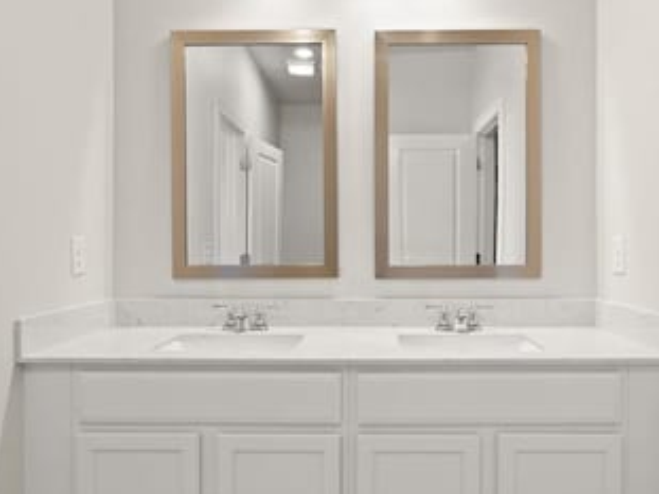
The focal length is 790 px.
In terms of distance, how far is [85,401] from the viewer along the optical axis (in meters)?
2.09

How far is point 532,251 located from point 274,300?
0.89 meters

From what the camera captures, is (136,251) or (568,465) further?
(136,251)

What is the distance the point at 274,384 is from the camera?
2.06m

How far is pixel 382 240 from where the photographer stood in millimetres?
2692

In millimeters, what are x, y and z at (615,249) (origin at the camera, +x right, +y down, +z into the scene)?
(906, 7, 2474)

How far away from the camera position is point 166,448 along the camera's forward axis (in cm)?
207

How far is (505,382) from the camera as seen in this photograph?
204cm

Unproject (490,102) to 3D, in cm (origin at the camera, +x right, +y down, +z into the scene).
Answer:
(55, -49, 266)

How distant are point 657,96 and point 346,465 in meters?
1.29

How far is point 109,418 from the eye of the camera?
2081 millimetres

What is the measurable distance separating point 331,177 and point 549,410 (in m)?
1.09

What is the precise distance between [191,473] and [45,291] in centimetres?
66

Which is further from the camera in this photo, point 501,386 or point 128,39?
point 128,39

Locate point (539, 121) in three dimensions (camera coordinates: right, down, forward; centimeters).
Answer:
(71, -42, 265)

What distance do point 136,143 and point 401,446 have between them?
1397 millimetres

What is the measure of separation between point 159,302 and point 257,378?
77 cm

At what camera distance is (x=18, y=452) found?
2.07m

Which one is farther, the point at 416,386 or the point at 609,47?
the point at 609,47

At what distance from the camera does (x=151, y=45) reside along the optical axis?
8.95 feet

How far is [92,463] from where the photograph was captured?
208 centimetres
